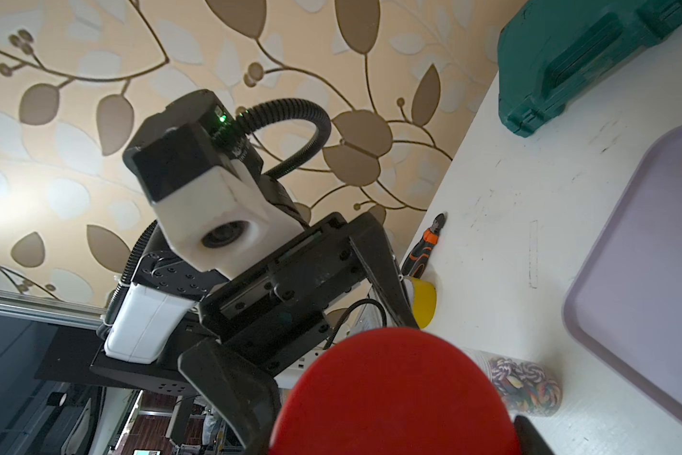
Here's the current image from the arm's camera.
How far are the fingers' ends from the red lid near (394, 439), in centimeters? 1.1
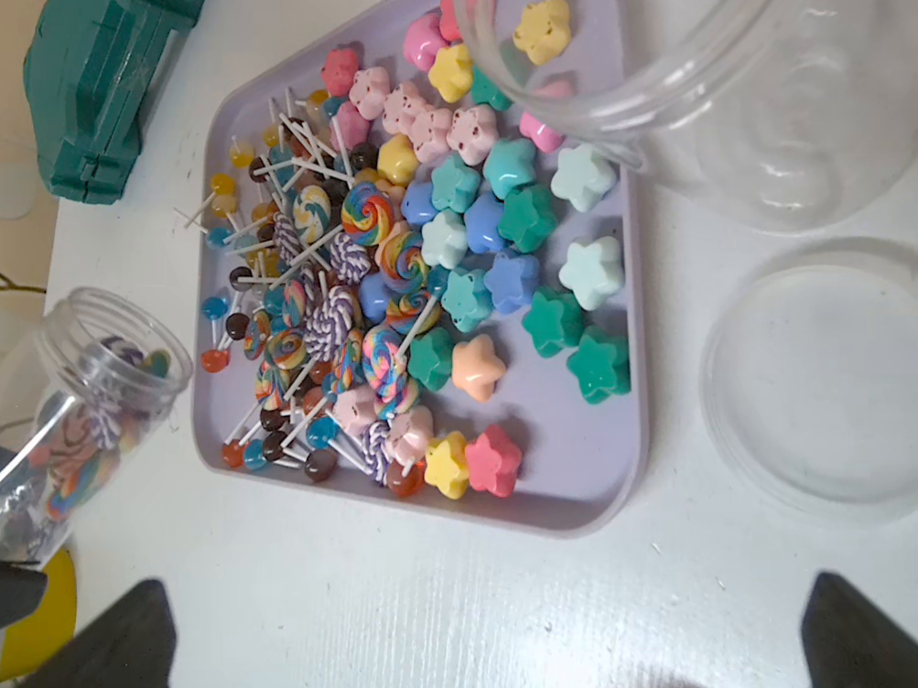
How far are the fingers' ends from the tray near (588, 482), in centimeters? 12.9
